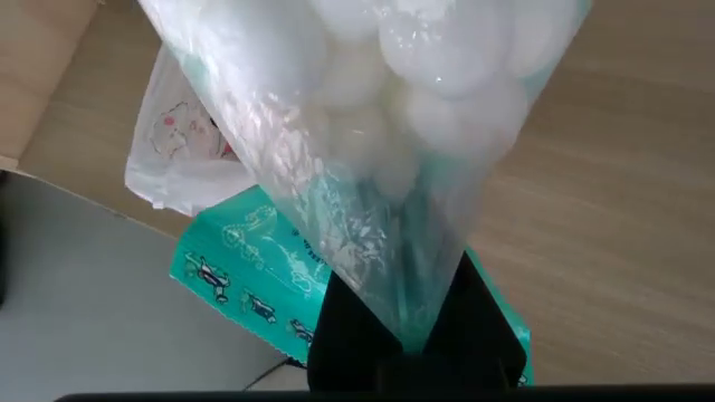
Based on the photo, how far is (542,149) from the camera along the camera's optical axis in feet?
1.470

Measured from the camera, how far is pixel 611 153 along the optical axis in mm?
430

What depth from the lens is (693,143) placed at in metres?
0.414

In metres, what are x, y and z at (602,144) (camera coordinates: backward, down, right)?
(-0.435, -0.067, 0.297)

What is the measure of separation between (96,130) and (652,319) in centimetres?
83.0

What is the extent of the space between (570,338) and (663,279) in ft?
0.382

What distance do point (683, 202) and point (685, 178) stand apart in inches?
1.17

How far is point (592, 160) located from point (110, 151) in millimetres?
713

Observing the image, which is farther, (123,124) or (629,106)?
(123,124)

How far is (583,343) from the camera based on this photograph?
1.257 feet

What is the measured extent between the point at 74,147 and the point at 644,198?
33.28 inches

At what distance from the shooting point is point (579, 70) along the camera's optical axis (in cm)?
46.5

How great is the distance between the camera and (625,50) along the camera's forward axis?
459mm

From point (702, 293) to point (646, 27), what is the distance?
12.99 inches

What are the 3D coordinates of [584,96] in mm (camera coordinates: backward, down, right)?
(-455, -131, 288)

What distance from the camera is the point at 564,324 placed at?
39.2cm

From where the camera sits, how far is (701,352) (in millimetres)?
359

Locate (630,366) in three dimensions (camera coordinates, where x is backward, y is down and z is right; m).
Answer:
(-0.368, 0.171, 0.280)

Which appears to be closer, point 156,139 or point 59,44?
point 156,139

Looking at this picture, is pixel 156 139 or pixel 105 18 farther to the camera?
pixel 105 18

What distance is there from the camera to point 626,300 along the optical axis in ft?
1.264
